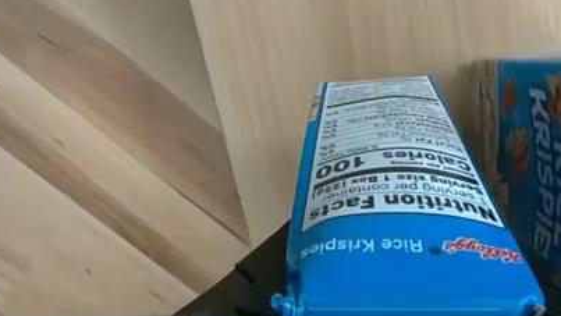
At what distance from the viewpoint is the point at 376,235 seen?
6.9 cm

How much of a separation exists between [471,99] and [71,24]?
21.4 centimetres

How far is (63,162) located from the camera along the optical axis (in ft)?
0.916

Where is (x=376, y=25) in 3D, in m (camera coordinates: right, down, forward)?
(0.043, -0.059, 0.197)

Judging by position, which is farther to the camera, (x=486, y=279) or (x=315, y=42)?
(x=315, y=42)

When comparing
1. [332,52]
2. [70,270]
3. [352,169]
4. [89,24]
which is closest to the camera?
[352,169]

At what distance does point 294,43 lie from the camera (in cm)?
20.4

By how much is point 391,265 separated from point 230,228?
21.7cm

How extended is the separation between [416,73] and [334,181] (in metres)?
0.131

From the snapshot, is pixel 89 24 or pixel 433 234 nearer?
pixel 433 234

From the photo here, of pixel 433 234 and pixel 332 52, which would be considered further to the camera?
pixel 332 52

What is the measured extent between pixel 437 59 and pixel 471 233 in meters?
0.146

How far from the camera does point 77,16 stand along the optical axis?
0.261m

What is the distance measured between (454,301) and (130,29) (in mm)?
243

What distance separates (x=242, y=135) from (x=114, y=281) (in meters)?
0.140

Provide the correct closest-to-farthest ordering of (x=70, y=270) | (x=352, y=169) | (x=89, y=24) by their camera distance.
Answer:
(x=352, y=169) < (x=89, y=24) < (x=70, y=270)

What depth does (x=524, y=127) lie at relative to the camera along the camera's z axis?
12.4 cm

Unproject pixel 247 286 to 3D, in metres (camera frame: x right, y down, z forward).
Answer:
(-0.005, 0.020, 0.071)

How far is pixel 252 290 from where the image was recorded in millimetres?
69

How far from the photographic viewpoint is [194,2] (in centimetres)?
20.6

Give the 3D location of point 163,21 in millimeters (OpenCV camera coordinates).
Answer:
(-62, -74, 255)

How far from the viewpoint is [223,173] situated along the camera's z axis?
26.7 centimetres

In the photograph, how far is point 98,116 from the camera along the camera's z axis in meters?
0.271
